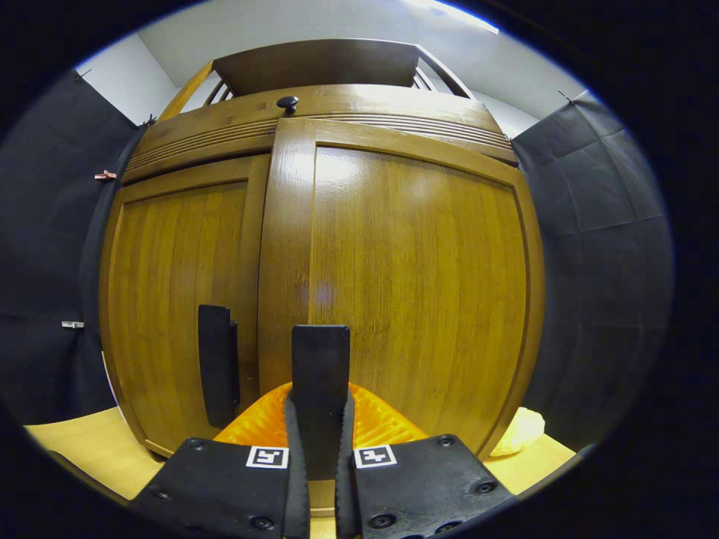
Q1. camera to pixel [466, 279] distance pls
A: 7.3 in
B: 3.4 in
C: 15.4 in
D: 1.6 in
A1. A: 7.3 in

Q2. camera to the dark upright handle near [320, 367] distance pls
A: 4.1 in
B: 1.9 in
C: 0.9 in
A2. A: 4.1 in

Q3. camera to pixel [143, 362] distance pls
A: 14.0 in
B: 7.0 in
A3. B: 7.0 in

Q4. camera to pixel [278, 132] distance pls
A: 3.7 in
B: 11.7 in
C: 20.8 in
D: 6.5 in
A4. D: 6.5 in

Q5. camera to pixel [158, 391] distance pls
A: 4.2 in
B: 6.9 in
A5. B: 6.9 in

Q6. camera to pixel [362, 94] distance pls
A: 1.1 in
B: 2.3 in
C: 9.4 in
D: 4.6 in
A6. C: 9.4 in

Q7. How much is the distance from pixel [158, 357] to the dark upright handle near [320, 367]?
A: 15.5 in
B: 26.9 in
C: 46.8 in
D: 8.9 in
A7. D: 8.9 in

